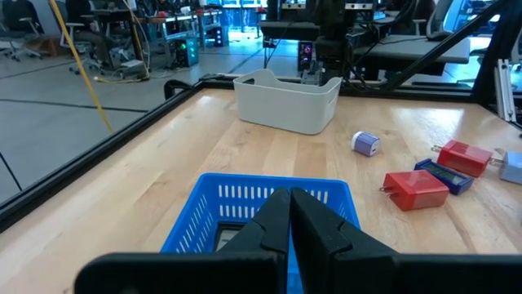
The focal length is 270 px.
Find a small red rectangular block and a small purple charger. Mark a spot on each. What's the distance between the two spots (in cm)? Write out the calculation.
Small red rectangular block: at (418, 192), depth: about 30.7 cm
Small purple charger: at (364, 141), depth: about 42.4 cm
Offset across the image: about 6.5 cm
Depth offset = 42.4 - 30.7 = 11.7 cm
Total distance = sqrt(offset across the image^2 + depth offset^2) = sqrt(6.5^2 + 11.7^2) = 13.4 cm
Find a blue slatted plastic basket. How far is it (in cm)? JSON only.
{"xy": [227, 198], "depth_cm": 28.8}
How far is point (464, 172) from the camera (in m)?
0.39
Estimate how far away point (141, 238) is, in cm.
28.4
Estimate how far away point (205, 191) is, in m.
0.28
